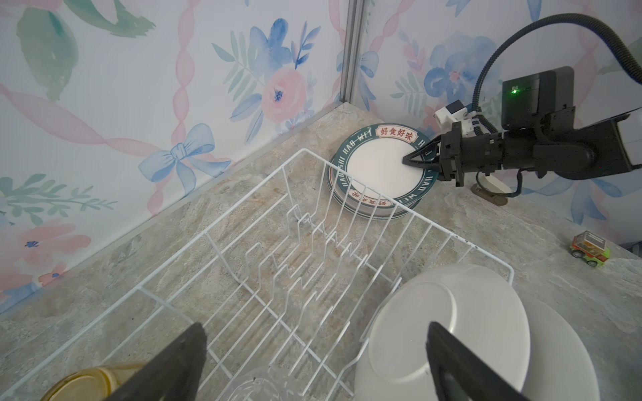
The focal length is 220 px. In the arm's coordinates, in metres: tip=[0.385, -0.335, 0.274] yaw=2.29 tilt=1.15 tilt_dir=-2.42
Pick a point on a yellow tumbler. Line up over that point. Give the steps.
Yellow tumbler: pixel (87, 382)
Spot straight below the gripper: (314, 379)
Gap right in the image: about -0.202 m
Gap up in the image: about -0.007 m
Image right, in the arm's axes = (cos(yaw), sin(yaw)) = (cos(2.29), sin(2.29)) = (-0.659, 0.752)
Image up, in the arm's axes = (-sin(yaw), cos(yaw)) = (-0.752, -0.659)
Move = gap right * image right + gap up * image up = -0.202 * (-0.659, 0.752) + (-0.007) * (-0.752, -0.659) = (0.138, -0.147) m
Goal = tip + move = (0.385, -0.335) + (0.138, -0.147) = (0.523, -0.482) m
Distance to move = sqrt(0.138^2 + (-0.147)^2) = 0.202 m
Lined up before moving (within 0.02 m)? 0.202 >= 0.02, so no
